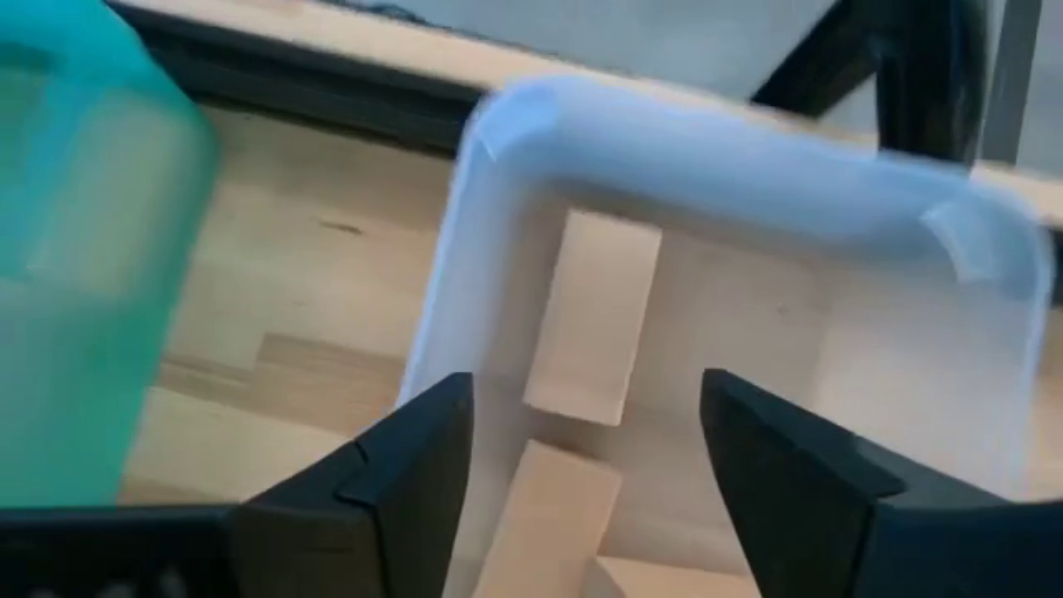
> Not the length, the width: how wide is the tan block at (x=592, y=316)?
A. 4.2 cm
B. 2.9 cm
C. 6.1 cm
B
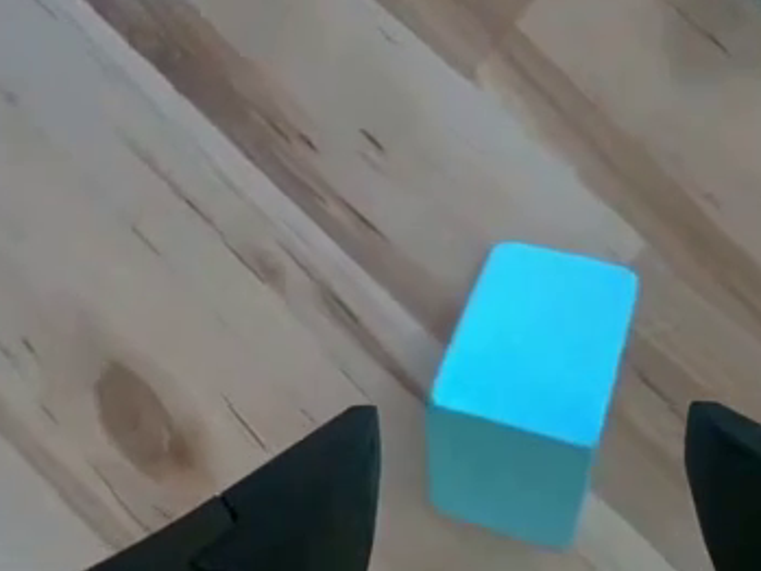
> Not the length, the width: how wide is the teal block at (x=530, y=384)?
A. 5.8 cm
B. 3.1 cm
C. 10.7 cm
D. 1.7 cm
B
